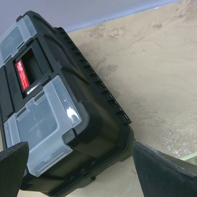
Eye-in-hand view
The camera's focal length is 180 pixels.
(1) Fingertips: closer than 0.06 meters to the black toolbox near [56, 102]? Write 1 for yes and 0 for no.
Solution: 0
